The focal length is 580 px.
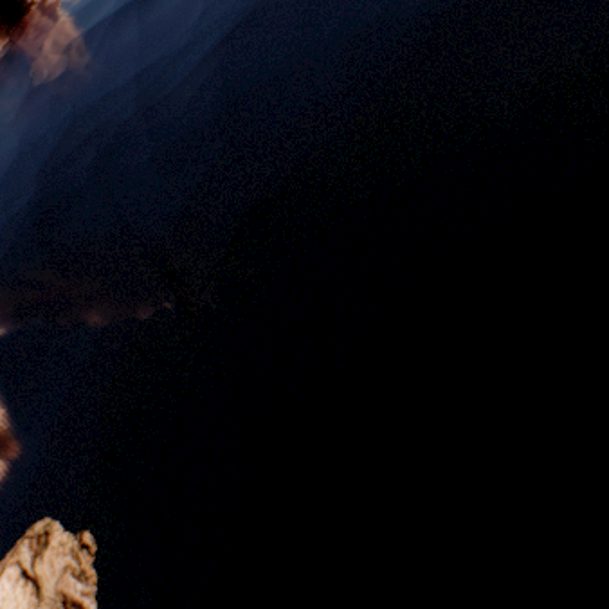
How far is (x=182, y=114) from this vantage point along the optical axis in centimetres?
1401

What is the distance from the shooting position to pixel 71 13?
21.0 metres

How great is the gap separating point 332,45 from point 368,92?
2096 millimetres

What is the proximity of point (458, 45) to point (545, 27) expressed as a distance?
1609 mm

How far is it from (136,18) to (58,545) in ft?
49.0

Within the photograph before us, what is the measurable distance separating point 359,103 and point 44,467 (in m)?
8.51

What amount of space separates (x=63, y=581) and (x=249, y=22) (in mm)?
12240

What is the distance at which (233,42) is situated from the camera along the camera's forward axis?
46.9ft

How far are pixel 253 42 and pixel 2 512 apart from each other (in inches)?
427

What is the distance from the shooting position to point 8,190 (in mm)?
16870

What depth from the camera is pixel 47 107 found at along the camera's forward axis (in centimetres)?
1817

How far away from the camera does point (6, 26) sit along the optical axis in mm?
24100

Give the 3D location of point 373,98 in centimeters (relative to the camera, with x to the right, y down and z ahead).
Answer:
(137, -400, 1057)

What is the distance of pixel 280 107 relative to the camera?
12.1 m

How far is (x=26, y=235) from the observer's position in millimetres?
15247

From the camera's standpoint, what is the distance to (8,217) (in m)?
16.1

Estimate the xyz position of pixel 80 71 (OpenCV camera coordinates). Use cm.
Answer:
(-670, -731, 1828)

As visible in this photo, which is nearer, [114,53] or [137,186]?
[137,186]

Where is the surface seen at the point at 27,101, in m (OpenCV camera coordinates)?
(-8.48, -6.56, 19.14)
